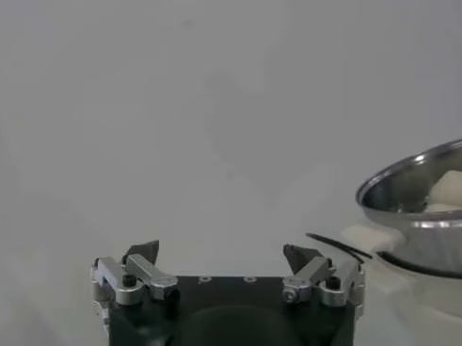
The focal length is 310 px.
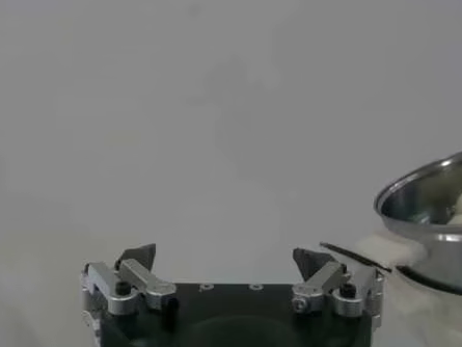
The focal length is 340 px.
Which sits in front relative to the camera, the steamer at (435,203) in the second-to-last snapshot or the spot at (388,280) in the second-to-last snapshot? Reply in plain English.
Between the steamer at (435,203) in the second-to-last snapshot and the spot at (388,280) in the second-to-last snapshot, the one closer to the camera is the spot at (388,280) in the second-to-last snapshot.
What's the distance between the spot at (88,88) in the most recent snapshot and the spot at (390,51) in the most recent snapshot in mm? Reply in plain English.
The straight-line distance between the spot at (88,88) in the most recent snapshot and the spot at (390,51) in the most recent snapshot is 572 millimeters.
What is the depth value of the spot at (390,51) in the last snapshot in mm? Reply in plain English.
The spot at (390,51) in the last snapshot lies at roughly 659 millimeters from the camera.
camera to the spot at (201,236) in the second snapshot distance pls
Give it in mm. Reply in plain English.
The distance from the camera to the spot at (201,236) in the second snapshot is 652 millimeters.
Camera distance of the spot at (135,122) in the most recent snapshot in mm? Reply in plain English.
The distance between the camera and the spot at (135,122) in the most recent snapshot comes out to 630 millimeters.
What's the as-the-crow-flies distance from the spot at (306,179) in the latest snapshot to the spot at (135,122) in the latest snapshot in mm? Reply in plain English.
Taking depth into account, the spot at (306,179) in the latest snapshot and the spot at (135,122) in the latest snapshot are 342 millimeters apart.
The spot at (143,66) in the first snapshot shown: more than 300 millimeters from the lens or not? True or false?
True.
